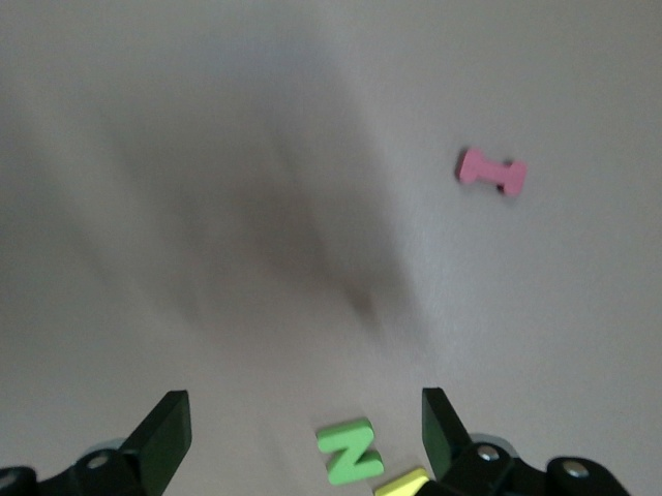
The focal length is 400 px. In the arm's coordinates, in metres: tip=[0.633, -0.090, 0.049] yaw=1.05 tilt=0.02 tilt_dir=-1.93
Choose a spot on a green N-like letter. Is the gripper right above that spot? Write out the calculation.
Green N-like letter: pixel (355, 464)
Going straight down, the gripper lands at: (314, 347)
Offset right in the image ≈ 0.021 m
Offset up in the image ≈ -0.065 m
Image right, in the arm's axes = (cos(yaw), sin(yaw)) = (cos(1.05), sin(1.05)) = (0.498, 0.867)
Image up, in the arm's axes = (-sin(yaw), cos(yaw)) = (-0.867, 0.498)
Move = offset right × image right + offset up × image up = 0.021 × (0.498, 0.867) + (-0.065) × (-0.867, 0.498) = (0.067, -0.014) m
New position = tip + move = (0.633, -0.090) + (0.067, -0.014) = (0.700, -0.104) m
Distance to move = √(0.067² + (-0.014)²) = 0.068 m
Lined up (within 0.02 m)? 0.068 ≥ 0.02, so no
